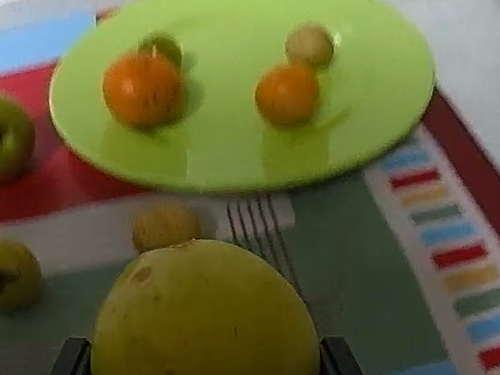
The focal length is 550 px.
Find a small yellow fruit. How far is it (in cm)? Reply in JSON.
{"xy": [166, 228], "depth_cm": 22.2}
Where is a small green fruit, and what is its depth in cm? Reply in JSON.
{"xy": [6, 273], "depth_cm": 21.1}
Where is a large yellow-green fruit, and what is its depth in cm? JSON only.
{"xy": [206, 352], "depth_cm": 9.2}
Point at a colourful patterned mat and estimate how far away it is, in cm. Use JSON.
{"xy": [466, 302], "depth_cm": 19.9}
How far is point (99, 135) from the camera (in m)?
0.277
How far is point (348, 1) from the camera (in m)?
0.345
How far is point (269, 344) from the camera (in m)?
0.095
